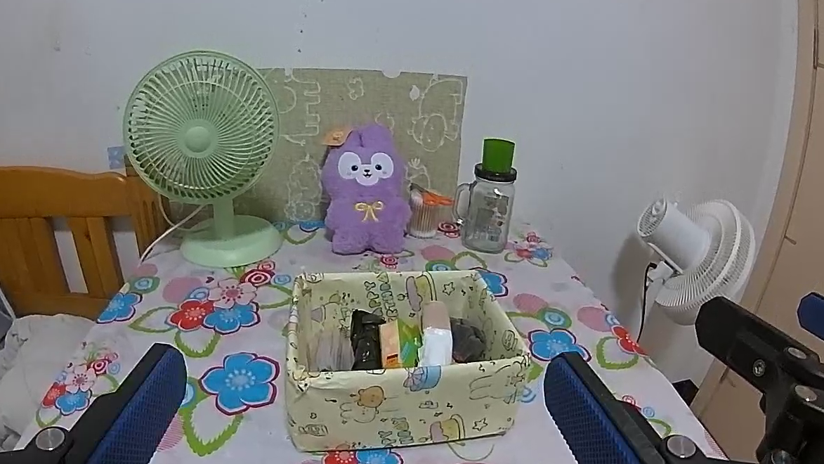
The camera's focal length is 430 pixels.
* **the purple plush toy maximum length:** 21.4 cm
* **the purple plush toy width estimate:** 12.2 cm
* **distance from camera to the green desk fan at <200, 118>:** 51.3 cm
* **deeper object, the green lid vs the pale yellow fabric box:** The green lid
* **estimated depth of the purple plush toy:** 69.7 cm
